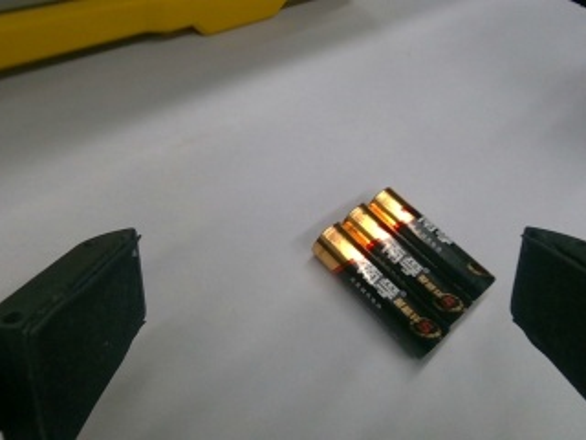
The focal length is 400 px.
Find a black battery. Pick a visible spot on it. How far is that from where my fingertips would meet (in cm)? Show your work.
Where the fingertips would meet: at (322, 242), depth ≈ 11.2 cm
Black battery: at (418, 279), depth ≈ 13.1 cm
Ahead = object depth − fingertip depth = 13.1 − 11.2 = 1.9 cm
Right of the fingertips ≈ 3.4 cm
Down from the fingertips ≈ 1.3 cm
Straight-line distance = √(ahead² + right² + down²) = √(1.9² + 3.4² + 1.3²) = 4.1 cm
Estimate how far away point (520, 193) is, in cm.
17.7
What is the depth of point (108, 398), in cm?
10.3
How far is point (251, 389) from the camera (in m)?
0.110
